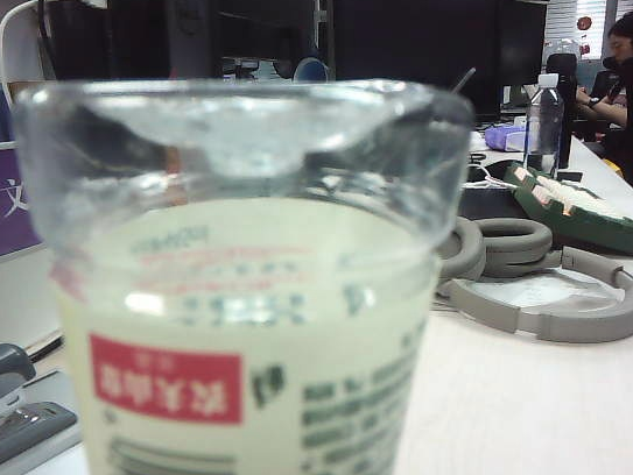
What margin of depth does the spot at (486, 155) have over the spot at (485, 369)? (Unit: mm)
1119 mm

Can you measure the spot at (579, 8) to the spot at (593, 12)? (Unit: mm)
145 mm

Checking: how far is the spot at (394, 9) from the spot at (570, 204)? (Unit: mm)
620 mm

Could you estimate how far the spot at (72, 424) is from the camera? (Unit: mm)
329 mm

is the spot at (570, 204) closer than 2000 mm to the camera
Yes

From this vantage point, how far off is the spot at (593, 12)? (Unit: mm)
5717 mm

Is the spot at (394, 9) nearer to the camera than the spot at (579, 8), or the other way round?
The spot at (394, 9)

